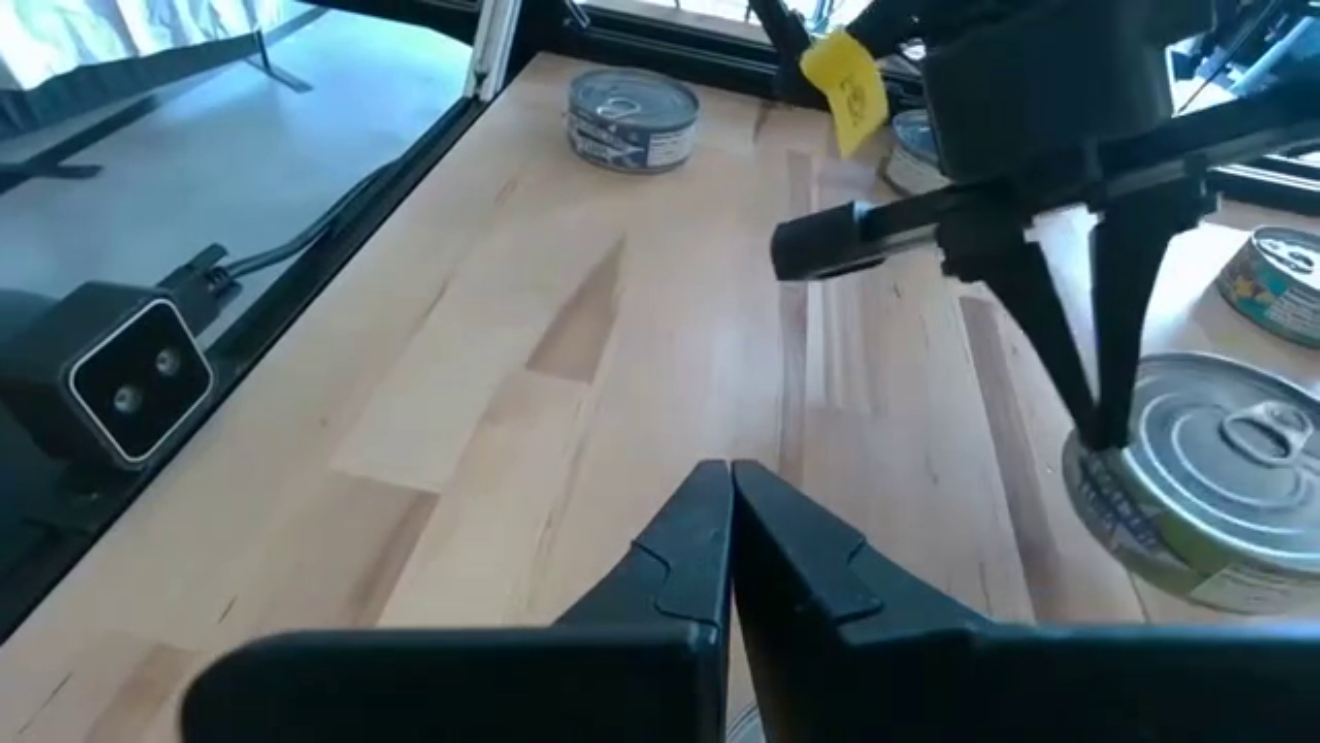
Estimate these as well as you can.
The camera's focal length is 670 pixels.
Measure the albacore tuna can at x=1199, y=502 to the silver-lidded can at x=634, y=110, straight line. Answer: Somewhere around 34.6 cm.
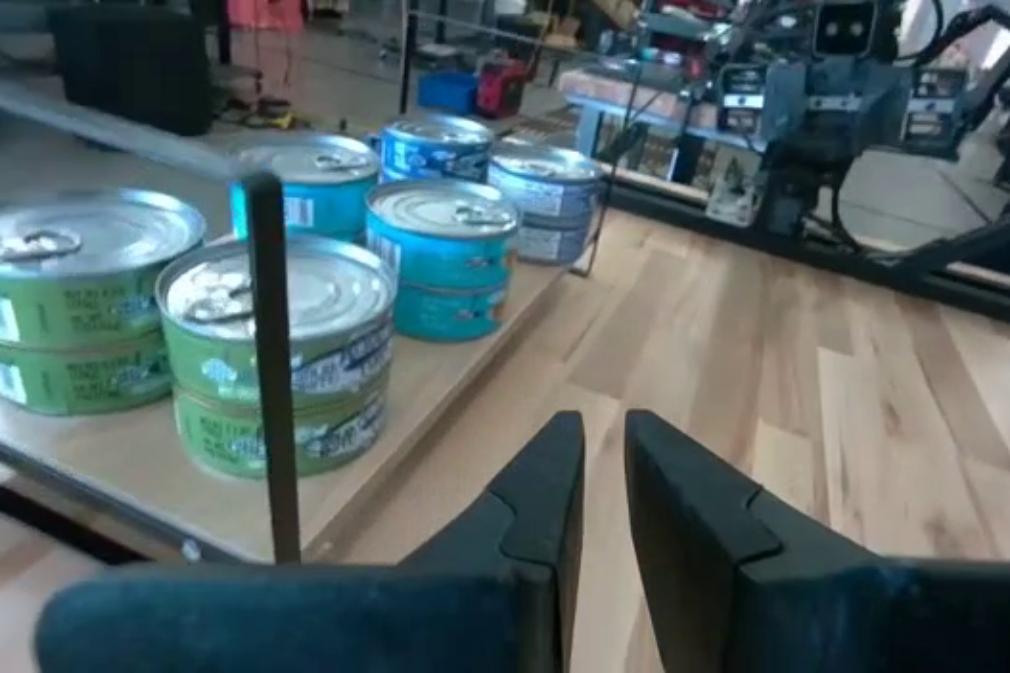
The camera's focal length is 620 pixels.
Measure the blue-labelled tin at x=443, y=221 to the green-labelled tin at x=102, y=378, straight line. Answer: Somewhere around 16.4 cm.
